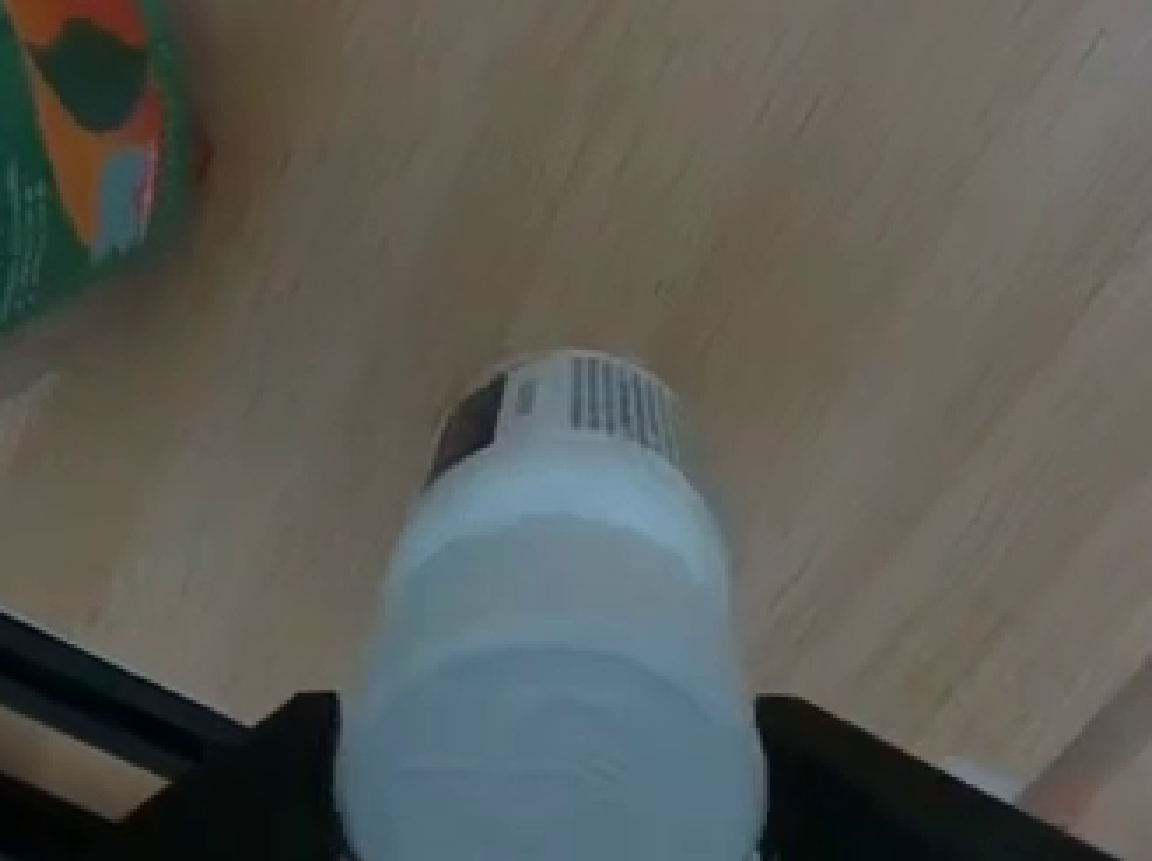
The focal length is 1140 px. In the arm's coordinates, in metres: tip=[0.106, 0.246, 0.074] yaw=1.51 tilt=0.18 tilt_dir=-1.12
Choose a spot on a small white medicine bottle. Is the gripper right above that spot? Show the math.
Small white medicine bottle: at (544, 705)
Where the gripper would land: (571, 754)
Gap right in the image ≈ -0.002 m
Gap up in the image ≈ 0.015 m
Image right, in the arm's axes = (cos(yaw), sin(yaw)) = (cos(1.51), sin(1.51)) = (0.061, 0.998)
Image up, in the arm's axes = (-sin(yaw), cos(yaw)) = (-0.998, 0.061)
Move = gap right * image right + gap up * image up = -0.002 * (0.061, 0.998) + 0.015 * (-0.998, 0.061) = (-0.015, -0.001) m
New position = tip + move = (0.106, 0.246) + (-0.015, -0.001) = (0.091, 0.245) m
Distance to move = sqrt((-0.015)^2 + (-0.001)^2) = 0.015 m
Lined up (within 0.02 m)? 0.015 < 0.02, so yes
